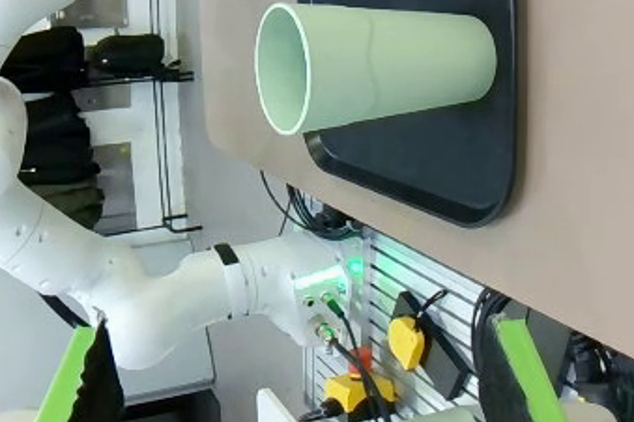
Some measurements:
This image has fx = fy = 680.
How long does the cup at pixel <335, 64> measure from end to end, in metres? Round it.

Approximately 0.17 m.

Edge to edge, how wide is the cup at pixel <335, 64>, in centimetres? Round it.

I'd put it at 7 cm.

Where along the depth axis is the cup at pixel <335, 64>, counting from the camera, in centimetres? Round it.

Around 41 cm.

